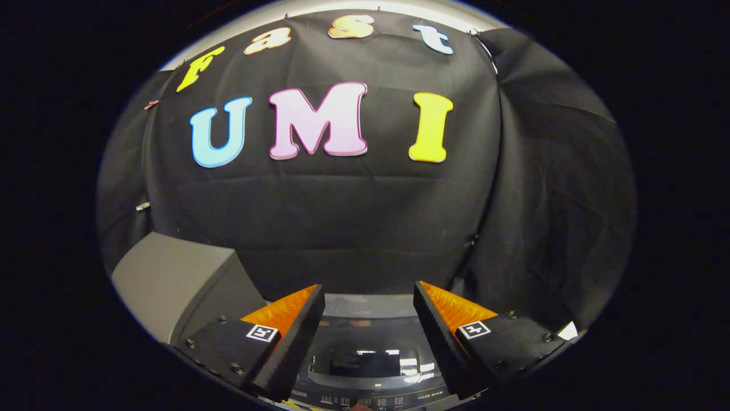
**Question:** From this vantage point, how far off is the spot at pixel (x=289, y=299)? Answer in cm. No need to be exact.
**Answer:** 11 cm.

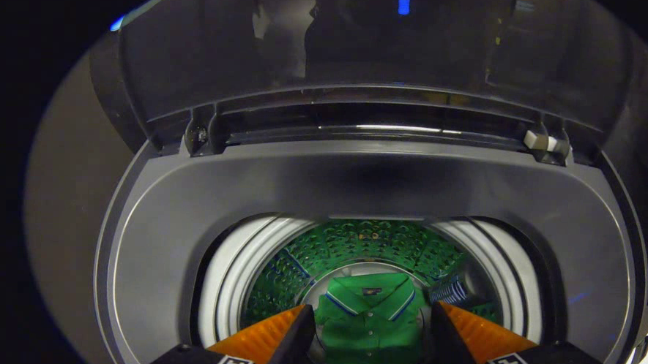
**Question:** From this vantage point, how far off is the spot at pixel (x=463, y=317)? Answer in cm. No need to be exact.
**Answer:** 10 cm.

